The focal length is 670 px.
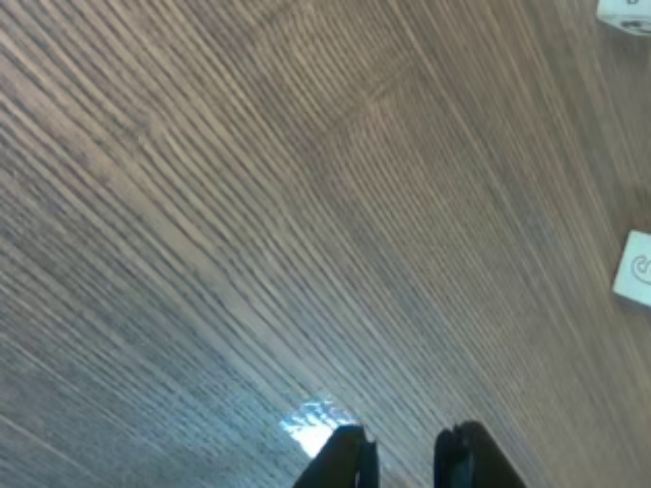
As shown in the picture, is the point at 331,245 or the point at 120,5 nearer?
the point at 120,5

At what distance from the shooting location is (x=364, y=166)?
208 millimetres

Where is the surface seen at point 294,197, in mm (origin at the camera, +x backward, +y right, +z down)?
(-198, -8, -14)

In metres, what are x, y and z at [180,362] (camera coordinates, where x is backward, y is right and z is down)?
(-0.194, -0.039, 0.033)

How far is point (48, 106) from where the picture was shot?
6.28 inches

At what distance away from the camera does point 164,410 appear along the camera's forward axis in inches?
7.70

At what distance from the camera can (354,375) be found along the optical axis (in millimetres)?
228

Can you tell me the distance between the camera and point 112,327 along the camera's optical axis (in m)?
0.181

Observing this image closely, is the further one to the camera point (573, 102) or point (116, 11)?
point (573, 102)

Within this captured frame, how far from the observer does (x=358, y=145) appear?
0.204 m

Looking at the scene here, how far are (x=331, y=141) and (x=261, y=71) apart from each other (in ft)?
0.099

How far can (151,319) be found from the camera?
0.612 ft

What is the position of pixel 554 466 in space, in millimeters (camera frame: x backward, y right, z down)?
(-308, 109, 105)

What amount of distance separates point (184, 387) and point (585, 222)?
0.572 feet

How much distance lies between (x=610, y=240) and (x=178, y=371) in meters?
0.193

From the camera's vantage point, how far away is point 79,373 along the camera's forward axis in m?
0.180

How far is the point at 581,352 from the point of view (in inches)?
11.64

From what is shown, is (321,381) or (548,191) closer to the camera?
(321,381)

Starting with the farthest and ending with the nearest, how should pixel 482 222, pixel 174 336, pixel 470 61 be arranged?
1. pixel 482 222
2. pixel 470 61
3. pixel 174 336

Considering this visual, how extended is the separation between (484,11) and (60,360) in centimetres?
16.3

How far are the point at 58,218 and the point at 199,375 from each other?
6.0 centimetres

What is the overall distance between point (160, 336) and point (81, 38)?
0.257 ft

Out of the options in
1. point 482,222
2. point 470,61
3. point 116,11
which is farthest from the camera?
point 482,222
